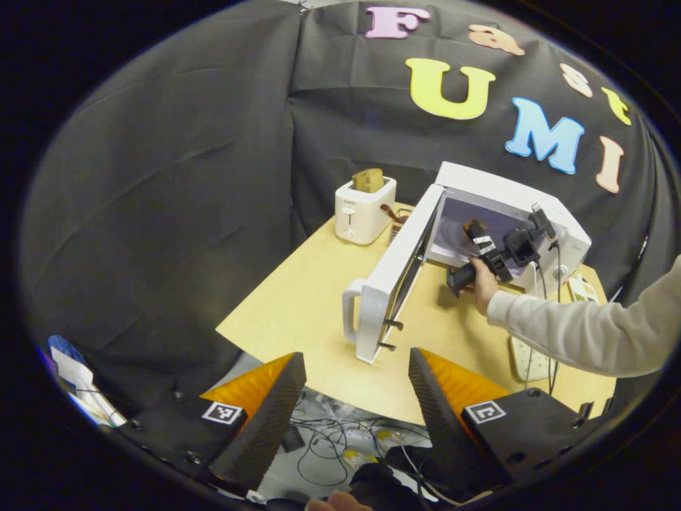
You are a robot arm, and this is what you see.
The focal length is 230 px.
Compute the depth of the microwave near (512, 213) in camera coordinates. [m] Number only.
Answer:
0.41
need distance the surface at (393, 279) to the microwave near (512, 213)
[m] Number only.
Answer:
0.41
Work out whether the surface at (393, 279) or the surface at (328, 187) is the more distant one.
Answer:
surface at (328, 187)
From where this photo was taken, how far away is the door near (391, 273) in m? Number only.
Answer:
0.24
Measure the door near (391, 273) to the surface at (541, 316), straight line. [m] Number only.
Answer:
0.24
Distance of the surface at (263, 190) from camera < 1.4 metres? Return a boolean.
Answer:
True
